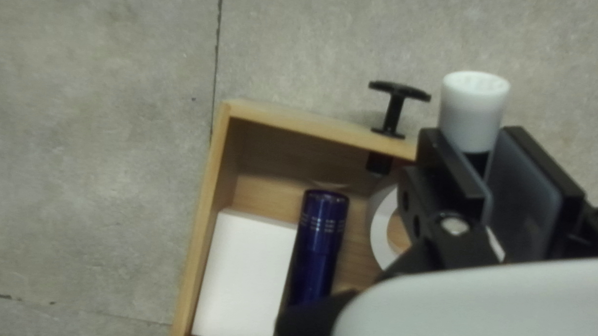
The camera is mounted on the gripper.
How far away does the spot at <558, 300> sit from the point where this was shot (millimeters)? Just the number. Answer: 78
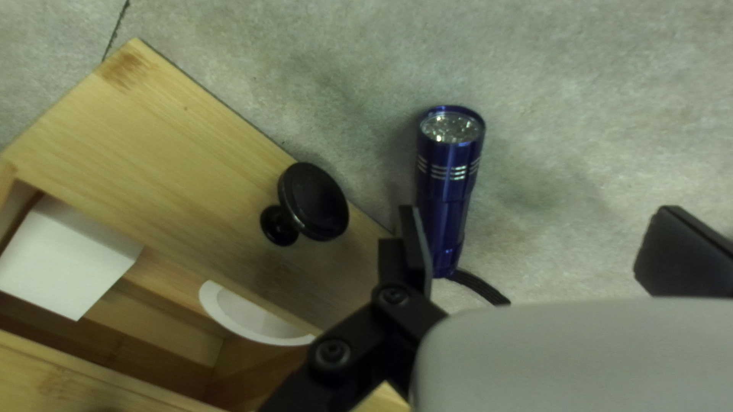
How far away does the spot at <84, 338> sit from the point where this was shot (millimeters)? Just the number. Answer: 244
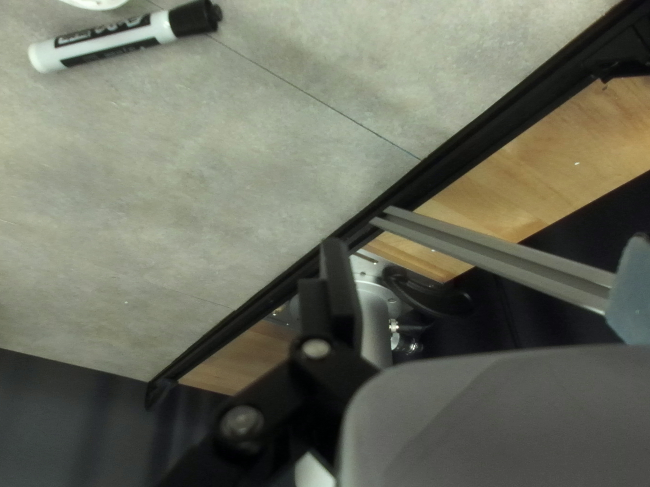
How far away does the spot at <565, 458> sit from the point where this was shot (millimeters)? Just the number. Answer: 66
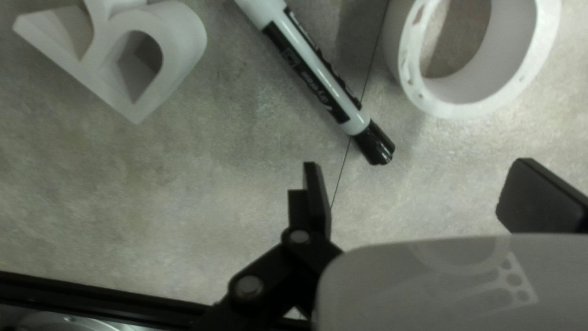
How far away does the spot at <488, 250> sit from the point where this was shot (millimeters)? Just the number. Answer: 79
